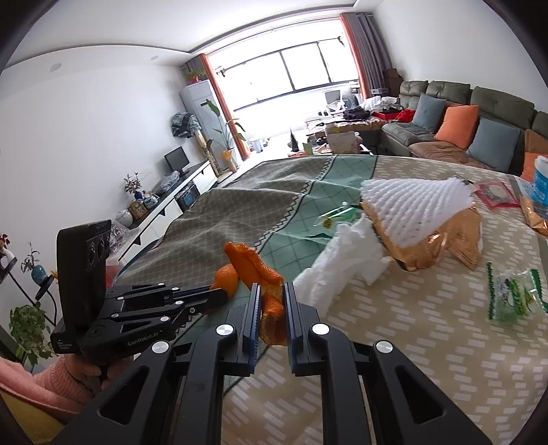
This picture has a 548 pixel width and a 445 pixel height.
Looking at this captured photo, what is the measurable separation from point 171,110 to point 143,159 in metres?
1.10

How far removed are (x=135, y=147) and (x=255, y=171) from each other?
2.24m

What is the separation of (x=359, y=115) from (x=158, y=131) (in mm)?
2564

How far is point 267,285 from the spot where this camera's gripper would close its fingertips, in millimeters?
6

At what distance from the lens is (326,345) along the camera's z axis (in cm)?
6.8

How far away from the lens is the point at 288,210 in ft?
0.96

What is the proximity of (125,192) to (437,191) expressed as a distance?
91.60 inches

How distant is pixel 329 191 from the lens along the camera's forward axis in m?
0.29

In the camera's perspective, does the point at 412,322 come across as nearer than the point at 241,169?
Yes

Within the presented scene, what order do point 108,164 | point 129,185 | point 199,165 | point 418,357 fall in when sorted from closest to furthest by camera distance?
point 418,357 < point 108,164 < point 129,185 < point 199,165

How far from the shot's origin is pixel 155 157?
2206mm

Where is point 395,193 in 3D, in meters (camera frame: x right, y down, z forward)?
(0.115, -0.040, 0.166)

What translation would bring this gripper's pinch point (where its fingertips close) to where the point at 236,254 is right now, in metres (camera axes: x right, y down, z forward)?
(-0.025, -0.024, 0.018)

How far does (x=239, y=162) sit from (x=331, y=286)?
3.51 meters

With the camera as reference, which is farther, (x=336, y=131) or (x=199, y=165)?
(x=199, y=165)

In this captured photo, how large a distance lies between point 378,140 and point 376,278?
7.424ft

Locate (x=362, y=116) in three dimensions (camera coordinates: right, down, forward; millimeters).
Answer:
(1120, -1446, 2076)

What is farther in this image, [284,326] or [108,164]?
[108,164]

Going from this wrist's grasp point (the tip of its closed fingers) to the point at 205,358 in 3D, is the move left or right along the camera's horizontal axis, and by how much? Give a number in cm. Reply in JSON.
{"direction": "left", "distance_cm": 2.3}

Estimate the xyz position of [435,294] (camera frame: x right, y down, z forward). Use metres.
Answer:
(0.132, 0.047, 0.125)

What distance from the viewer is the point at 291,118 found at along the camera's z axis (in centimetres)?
409.1

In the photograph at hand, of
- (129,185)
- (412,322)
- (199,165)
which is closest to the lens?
(412,322)

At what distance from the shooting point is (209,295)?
0.620 feet

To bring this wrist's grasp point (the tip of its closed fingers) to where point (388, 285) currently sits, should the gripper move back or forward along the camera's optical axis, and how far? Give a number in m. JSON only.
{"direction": "forward", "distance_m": 0.023}

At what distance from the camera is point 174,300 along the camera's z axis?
182 mm

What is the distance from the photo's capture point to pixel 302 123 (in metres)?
4.11

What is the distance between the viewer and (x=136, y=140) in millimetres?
1897
